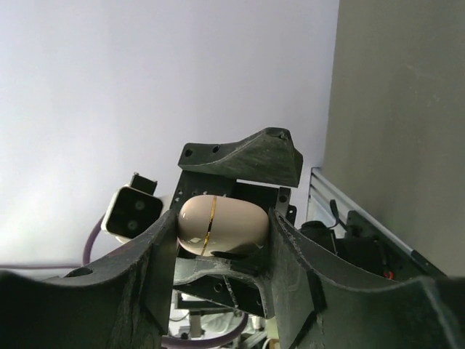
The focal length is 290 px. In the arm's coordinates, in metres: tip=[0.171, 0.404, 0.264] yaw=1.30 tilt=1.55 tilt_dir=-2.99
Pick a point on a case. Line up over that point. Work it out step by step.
Case: at (221, 225)
Where the gripper would land: right of the image
Offset right in the image ≈ 0.015 m, after correcting for the viewing angle (in raw pixels, the point is left of the landing spot)
Offset up in the image ≈ -0.007 m
Image right, in the arm's axes = (cos(yaw), sin(yaw)) = (cos(1.30), sin(1.30)) = (0.267, 0.964)
Image up, in the arm's axes = (-sin(yaw), cos(yaw)) = (-0.964, 0.267)
Move = offset right × image right + offset up × image up = 0.015 × (0.267, 0.964) + (-0.007) × (-0.964, 0.267) = (0.011, 0.013) m
Target = tip + move = (0.171, 0.404) + (0.011, 0.013) = (0.182, 0.417) m
Distance to move = √(0.011² + 0.013²) = 0.017 m
Lined up to begin with (within 0.02 m)? 0.017 < 0.02, so yes
